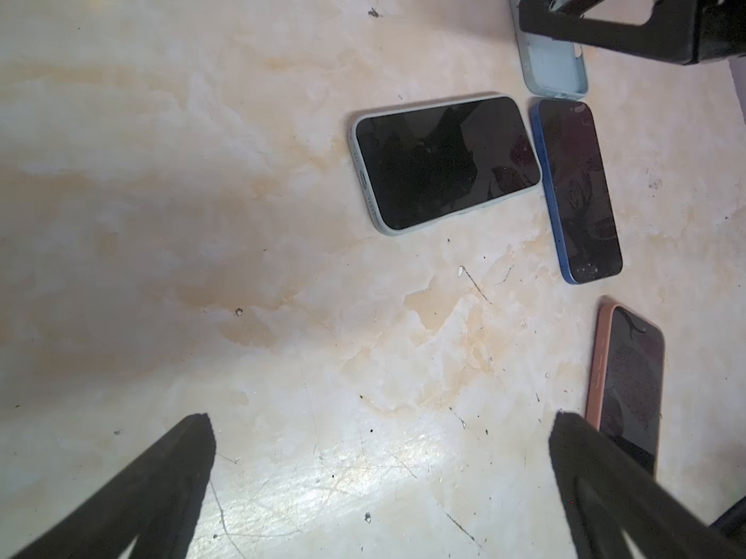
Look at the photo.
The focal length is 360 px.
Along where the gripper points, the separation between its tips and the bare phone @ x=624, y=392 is 5 inches.
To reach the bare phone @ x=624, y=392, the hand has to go right.
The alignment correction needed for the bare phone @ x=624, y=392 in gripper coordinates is 8 inches to the right and 6 inches down.
